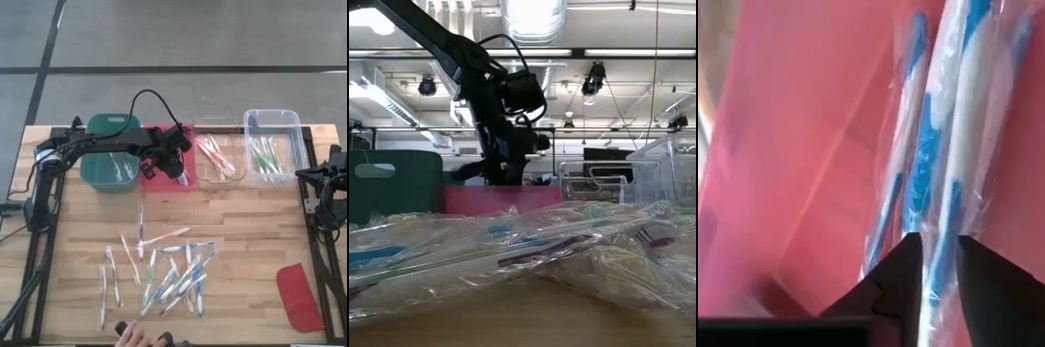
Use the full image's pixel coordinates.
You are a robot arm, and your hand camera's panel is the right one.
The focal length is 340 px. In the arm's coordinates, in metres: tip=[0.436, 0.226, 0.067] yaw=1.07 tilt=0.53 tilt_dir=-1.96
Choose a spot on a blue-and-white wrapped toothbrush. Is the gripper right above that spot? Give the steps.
Blue-and-white wrapped toothbrush: at (961, 155)
Where the gripper would land: (964, 219)
Error right in the picture ≈ -0.001 m
Error up in the picture ≈ 0.025 m
Picture right, in the arm's axes = (cos(yaw), sin(yaw)) = (cos(1.07), sin(1.07)) = (0.480, 0.877)
Picture up, in the arm's axes = (-sin(yaw), cos(yaw)) = (-0.877, 0.480)
Move = error right × picture right + error up × picture up = -0.001 × (0.480, 0.877) + 0.025 × (-0.877, 0.480) = (-0.022, 0.011) m
Target = tip + move = (0.436, 0.226) + (-0.022, 0.011) = (0.414, 0.237) m
Distance to move = √((-0.022)² + 0.011²) = 0.025 m
Lined up (within 0.02 m)? 0.025 ≥ 0.02, so no
